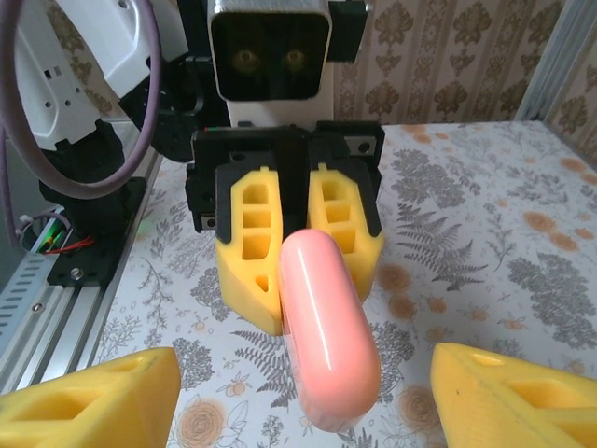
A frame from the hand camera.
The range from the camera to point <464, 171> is 58 cm.
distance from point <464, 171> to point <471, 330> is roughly 30 cm
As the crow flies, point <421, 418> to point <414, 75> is 61 cm.
